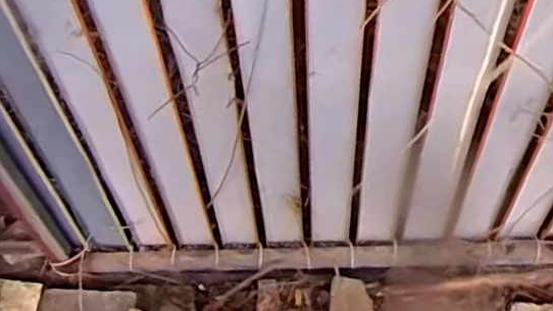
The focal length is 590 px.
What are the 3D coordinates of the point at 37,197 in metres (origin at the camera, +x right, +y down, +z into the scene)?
(-0.501, 0.088, 1.221)

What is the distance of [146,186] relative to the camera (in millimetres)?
1225

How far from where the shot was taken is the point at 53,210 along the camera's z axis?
4.152 feet

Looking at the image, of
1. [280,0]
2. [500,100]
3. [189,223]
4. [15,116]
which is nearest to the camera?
[280,0]

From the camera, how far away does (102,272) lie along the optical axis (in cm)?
139.4

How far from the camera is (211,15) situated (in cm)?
85.2

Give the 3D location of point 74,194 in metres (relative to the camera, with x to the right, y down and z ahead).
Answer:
(-0.433, 0.083, 1.258)

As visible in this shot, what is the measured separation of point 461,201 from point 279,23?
1.862 feet

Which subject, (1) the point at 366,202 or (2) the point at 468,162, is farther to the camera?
(1) the point at 366,202

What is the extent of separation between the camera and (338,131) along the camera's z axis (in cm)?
104.9

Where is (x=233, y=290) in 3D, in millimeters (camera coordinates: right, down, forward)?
(-104, 319, 1417)

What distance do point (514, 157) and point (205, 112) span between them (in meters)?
0.566

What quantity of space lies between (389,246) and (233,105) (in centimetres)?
55.2

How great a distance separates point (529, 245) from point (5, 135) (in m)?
1.099

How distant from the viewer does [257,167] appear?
3.768ft

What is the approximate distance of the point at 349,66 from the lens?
3.113 ft

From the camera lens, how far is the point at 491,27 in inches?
33.90

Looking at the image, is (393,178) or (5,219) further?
(5,219)

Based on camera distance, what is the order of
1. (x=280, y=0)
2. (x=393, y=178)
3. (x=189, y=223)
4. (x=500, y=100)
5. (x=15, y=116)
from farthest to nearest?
(x=189, y=223)
(x=393, y=178)
(x=15, y=116)
(x=500, y=100)
(x=280, y=0)

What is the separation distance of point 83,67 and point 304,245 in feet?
2.224

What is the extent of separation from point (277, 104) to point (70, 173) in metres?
0.506

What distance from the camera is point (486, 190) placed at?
117.9 cm
